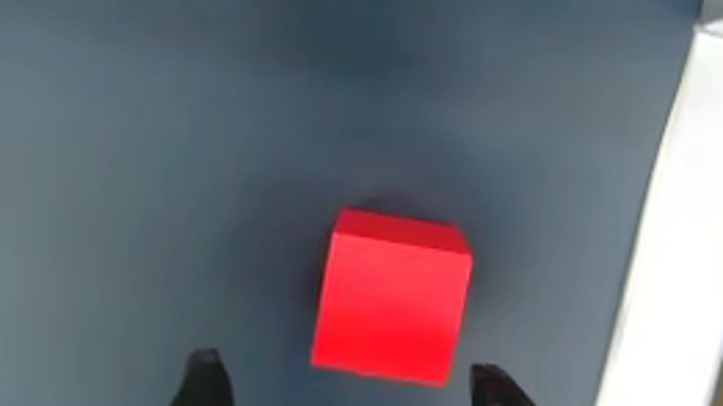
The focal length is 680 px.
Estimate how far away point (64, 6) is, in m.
0.190
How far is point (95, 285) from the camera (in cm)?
19.4
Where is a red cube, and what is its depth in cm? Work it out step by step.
Location: (398, 272)
Edges: (325, 286), (461, 310)
Span in pixels = sqrt((461 - 325)**2 + (310 - 286)**2) = 138 px
Real span ~ 3.3 cm
Depth = focal length * real span / span in pixels = 680 * 3.3 / 138 = 16.3 cm
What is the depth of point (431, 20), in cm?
19.6
